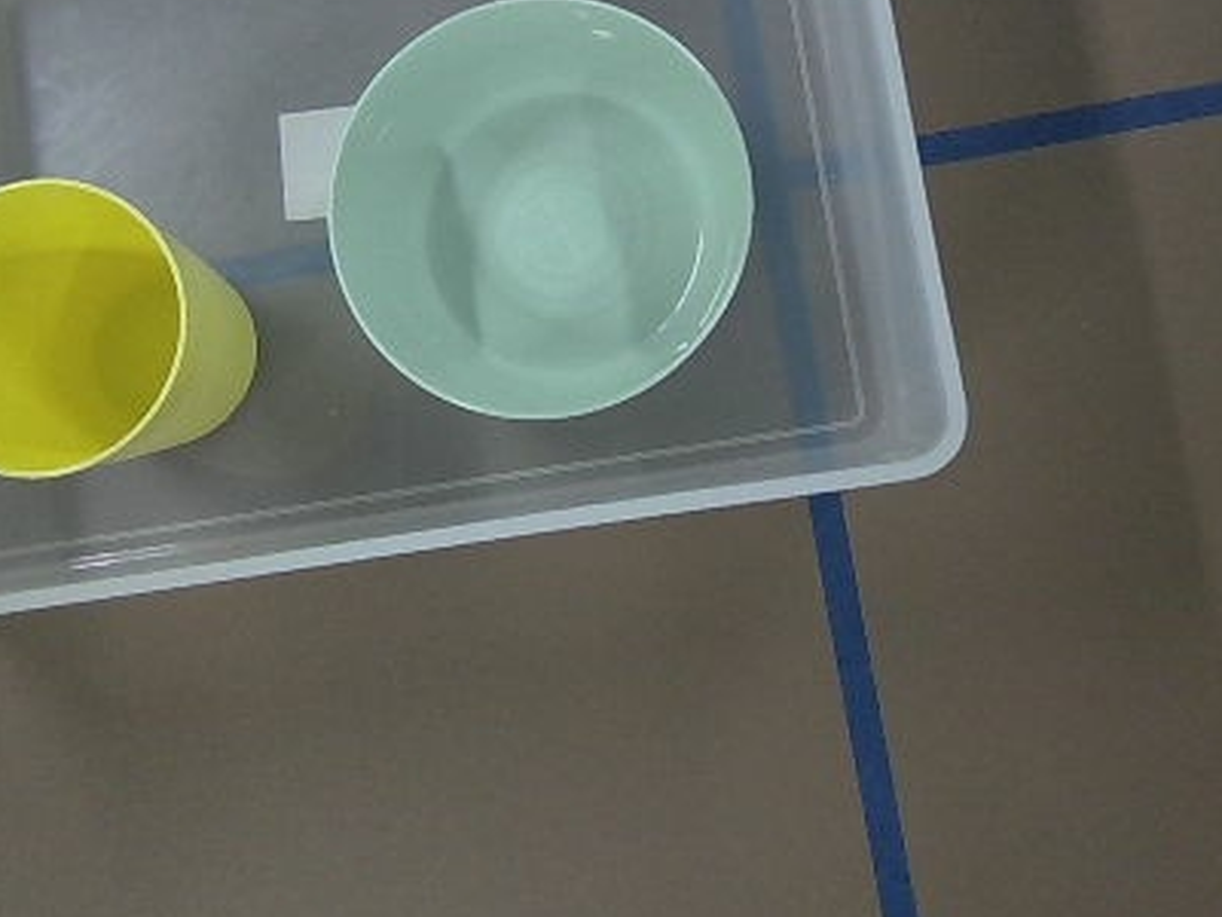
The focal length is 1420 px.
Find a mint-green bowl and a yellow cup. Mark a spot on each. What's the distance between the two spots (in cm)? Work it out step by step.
Mint-green bowl: at (539, 224), depth ≈ 44.1 cm
Yellow cup: at (65, 340), depth ≈ 43.1 cm
Difference in the image plane ≈ 14.7 cm
Depth difference = 44.1 - 43.1 = 1.0 cm
Straight-line distance = √(difference in the image plane² + depth difference²) = √(14.7² + 1.0²) = 14.7 cm
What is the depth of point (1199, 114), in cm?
43.2
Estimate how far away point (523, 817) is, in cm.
42.0
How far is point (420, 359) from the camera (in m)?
0.411
